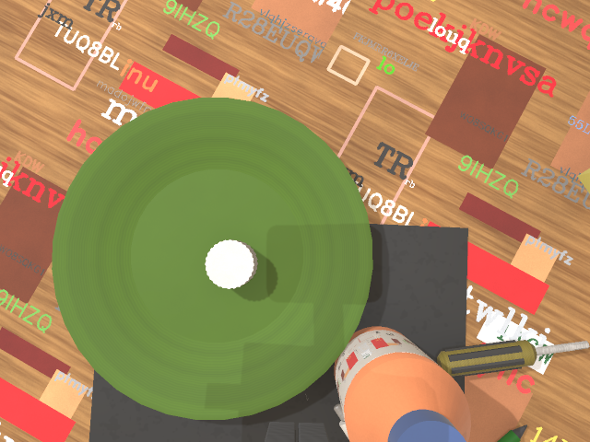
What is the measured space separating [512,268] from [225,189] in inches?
8.00

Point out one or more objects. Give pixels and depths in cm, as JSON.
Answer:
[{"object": "screwdriver", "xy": [497, 356], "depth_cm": 30.1}, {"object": "plate", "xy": [165, 236], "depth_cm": 32.4}, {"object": "cap", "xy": [230, 263], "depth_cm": 29.8}, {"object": "bottle", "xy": [397, 391], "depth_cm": 20.9}]

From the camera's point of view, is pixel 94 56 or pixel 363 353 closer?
pixel 363 353

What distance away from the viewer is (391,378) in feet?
0.71

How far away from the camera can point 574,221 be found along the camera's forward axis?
12.73 inches

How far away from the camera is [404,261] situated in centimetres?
32.3

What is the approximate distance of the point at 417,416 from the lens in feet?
0.62

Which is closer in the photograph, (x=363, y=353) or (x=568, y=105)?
(x=363, y=353)

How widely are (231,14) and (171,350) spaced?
0.24m

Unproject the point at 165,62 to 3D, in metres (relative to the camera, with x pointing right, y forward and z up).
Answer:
(-0.092, 0.337, 0.113)

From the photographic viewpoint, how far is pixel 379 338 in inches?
10.97

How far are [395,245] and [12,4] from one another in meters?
0.32

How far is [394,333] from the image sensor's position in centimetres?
29.5

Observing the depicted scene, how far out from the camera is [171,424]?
1.049 feet

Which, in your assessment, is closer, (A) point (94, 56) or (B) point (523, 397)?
(B) point (523, 397)

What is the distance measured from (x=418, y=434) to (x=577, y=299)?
0.660 ft

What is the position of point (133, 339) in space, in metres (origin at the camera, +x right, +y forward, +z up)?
(-0.107, 0.313, -0.078)

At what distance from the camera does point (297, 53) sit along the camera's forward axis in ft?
1.10
